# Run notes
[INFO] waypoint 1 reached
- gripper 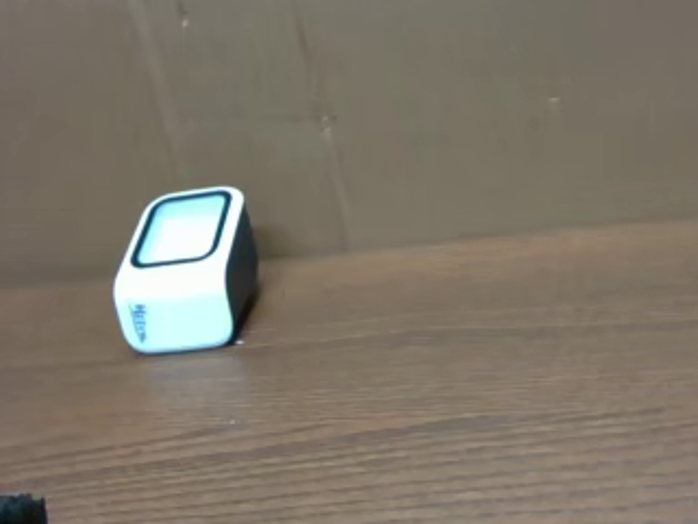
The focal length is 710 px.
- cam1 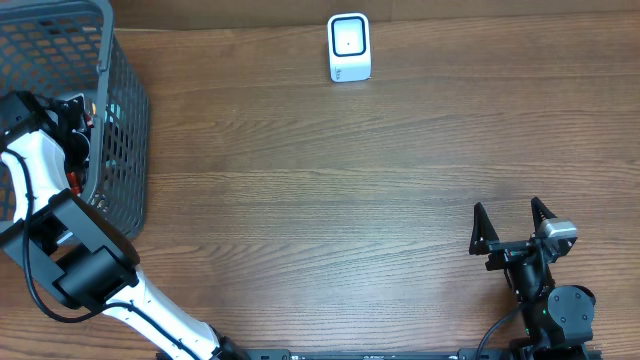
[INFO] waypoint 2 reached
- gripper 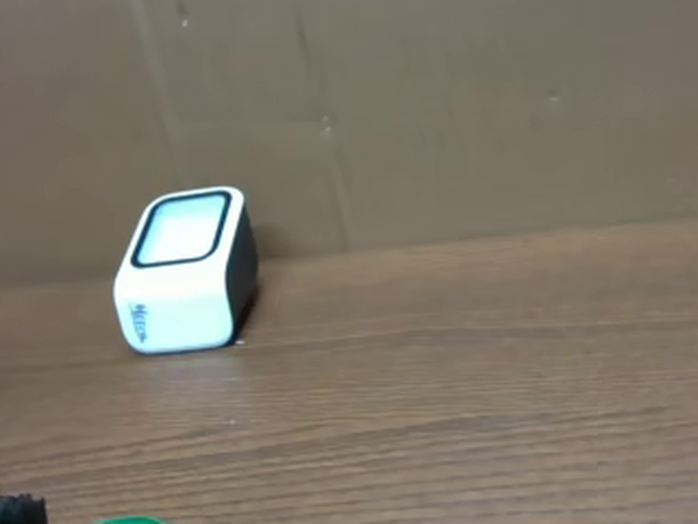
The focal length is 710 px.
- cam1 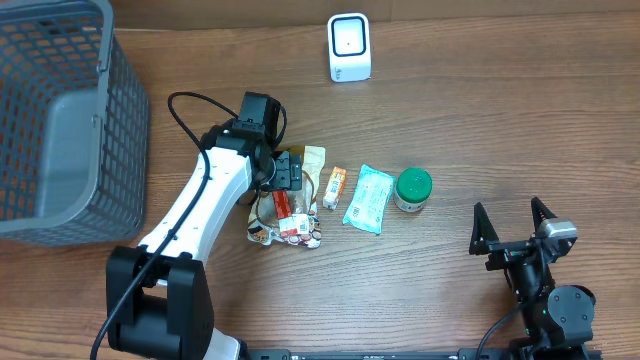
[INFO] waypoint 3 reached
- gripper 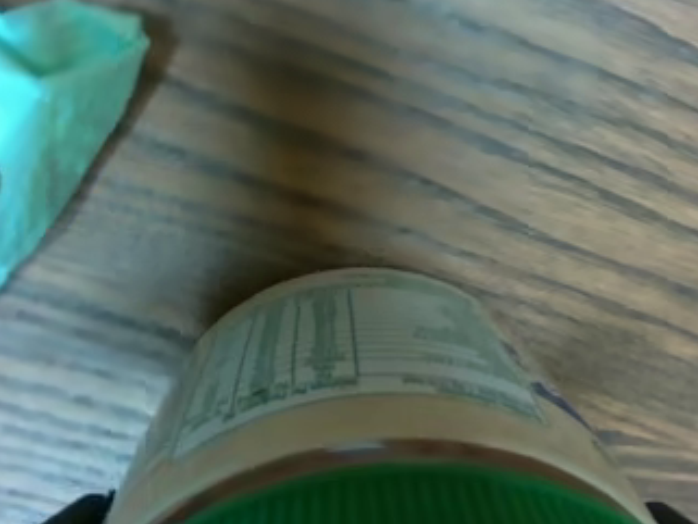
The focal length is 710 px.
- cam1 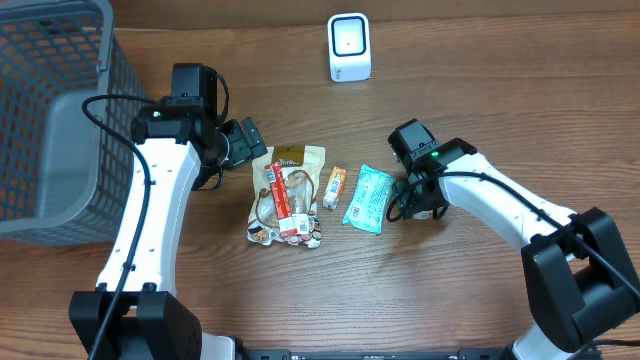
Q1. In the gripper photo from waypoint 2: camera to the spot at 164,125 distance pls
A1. 64.6cm, roughly.

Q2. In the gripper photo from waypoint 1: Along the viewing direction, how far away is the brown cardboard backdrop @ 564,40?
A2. I'd estimate 54.2cm.

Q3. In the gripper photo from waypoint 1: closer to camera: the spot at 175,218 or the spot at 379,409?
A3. Should be the spot at 379,409.

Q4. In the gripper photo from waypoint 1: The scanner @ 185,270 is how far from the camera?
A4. The depth is 52.4cm.

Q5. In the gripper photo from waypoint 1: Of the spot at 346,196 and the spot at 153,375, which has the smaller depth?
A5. It looks like the spot at 153,375 is nearer.

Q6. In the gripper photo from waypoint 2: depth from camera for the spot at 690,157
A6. Depth: 55.1cm.

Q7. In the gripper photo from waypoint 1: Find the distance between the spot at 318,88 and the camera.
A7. Its depth is about 60.0cm.

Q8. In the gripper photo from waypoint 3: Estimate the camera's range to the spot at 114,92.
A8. Depth: 9.5cm.

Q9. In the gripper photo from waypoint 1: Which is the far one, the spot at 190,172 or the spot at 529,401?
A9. The spot at 190,172 is deeper.

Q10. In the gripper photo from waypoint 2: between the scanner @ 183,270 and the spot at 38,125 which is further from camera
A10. That would be the spot at 38,125.

